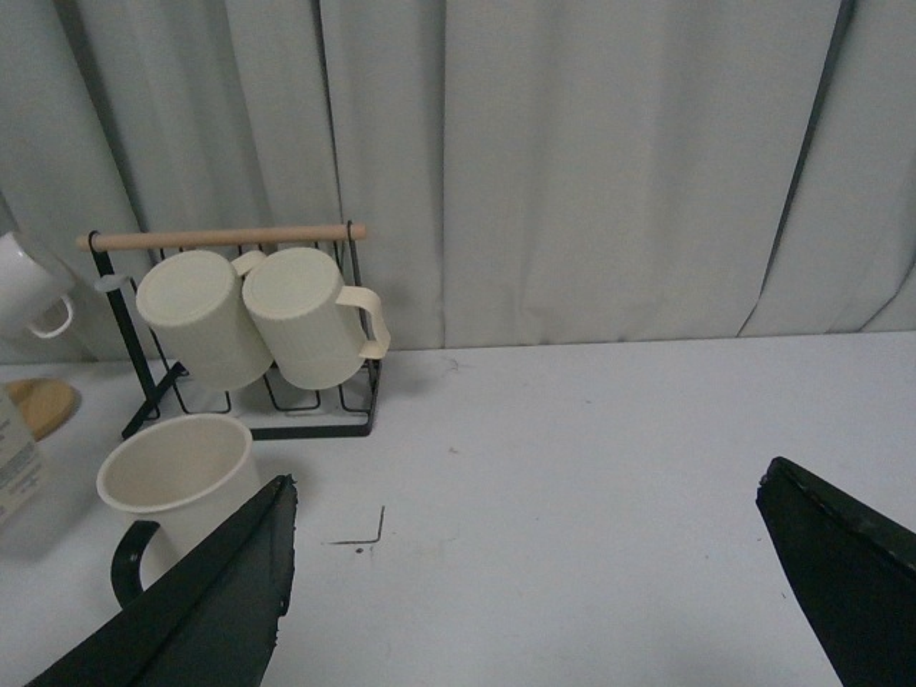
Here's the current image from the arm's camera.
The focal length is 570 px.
Distance, please: fingertips to the rack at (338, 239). -> around 41.6 cm
